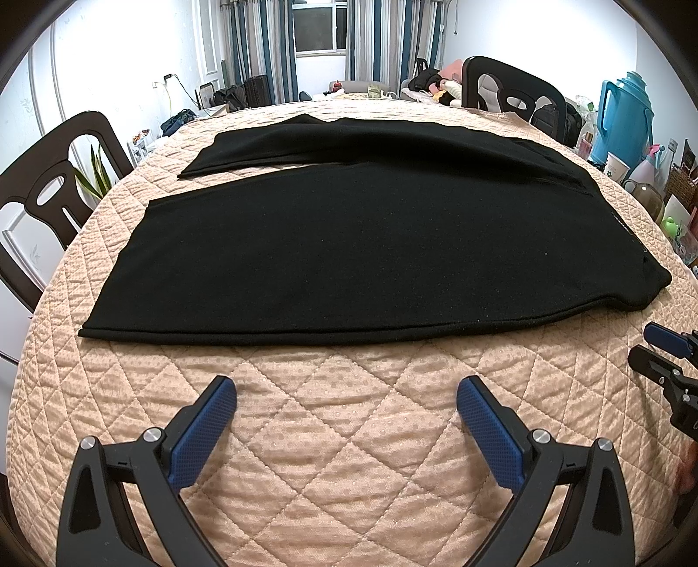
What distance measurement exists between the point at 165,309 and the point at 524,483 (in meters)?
0.181

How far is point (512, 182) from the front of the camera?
0.214 meters

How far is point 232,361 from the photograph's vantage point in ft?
0.389

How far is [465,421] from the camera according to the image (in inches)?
3.83

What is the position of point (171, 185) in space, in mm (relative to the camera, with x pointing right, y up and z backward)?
(-198, 132, -238)

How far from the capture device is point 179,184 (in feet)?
0.778

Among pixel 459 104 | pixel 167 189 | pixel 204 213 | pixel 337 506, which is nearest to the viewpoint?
pixel 337 506

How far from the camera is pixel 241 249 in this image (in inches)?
6.22

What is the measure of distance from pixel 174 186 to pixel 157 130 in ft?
6.877

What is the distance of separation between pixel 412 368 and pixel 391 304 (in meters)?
0.034

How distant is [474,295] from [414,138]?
167mm

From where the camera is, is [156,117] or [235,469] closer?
[235,469]

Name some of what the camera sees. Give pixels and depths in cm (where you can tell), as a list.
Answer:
- tall blue thermos jug (626,117)
- curtained window (316,31)
- black pants (358,257): 15.1 cm

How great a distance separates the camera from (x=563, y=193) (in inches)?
8.41

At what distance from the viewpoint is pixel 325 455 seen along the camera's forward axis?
9.4cm

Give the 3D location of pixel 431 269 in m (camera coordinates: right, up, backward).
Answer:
(0.049, 0.018, -0.146)

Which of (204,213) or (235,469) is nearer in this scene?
(235,469)

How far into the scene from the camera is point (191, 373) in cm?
11.3
